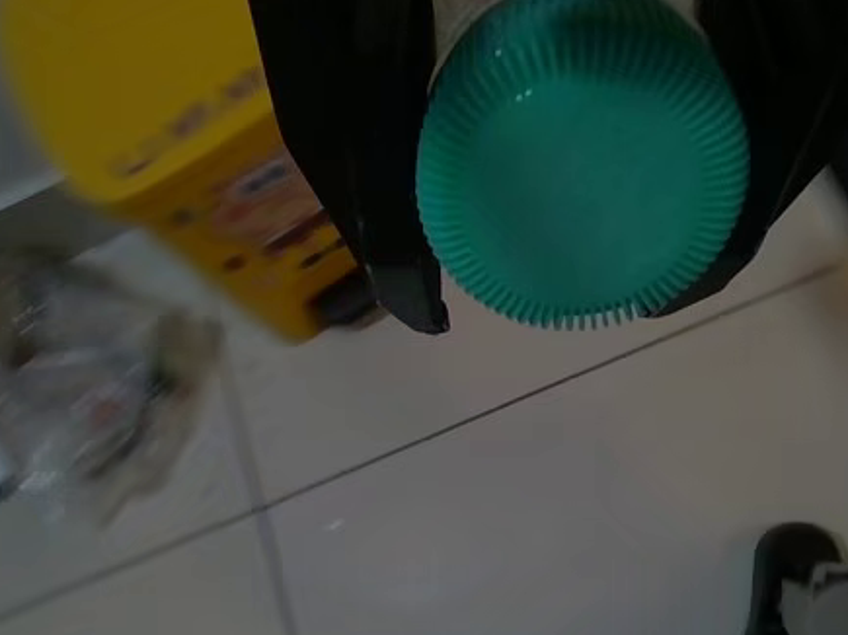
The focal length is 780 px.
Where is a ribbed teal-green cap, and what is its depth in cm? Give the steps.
Location: (583, 147)
Opposite edges: (420, 152), (747, 152)
Apparent size = 747 - 420 = 327 px
True size ~ 2.8 cm
Distance from the camera = focal length * true size / apparent size = 780 * 2.8 / 327 = 6.7 cm
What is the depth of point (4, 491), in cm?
64.2
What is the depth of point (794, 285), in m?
0.611
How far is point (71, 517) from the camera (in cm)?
63.6
